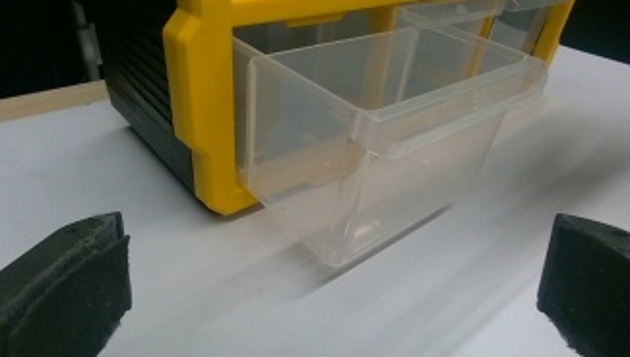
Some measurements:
farther from camera: the point at x=547, y=125 or the point at x=355, y=32?
(A) the point at x=355, y=32 (B) the point at x=547, y=125
B
distance from camera to the point at x=580, y=101?
(A) 676 mm (B) 302 mm (C) 202 mm (D) 452 mm
D
Check whether the distance from the camera to the point at x=425, y=189 exceeds 470 mm.
(A) Yes (B) No
B
Could you estimate how far the point at x=501, y=115 is from the camera?
(A) 472 mm (B) 107 mm (C) 51 mm (D) 225 mm
D
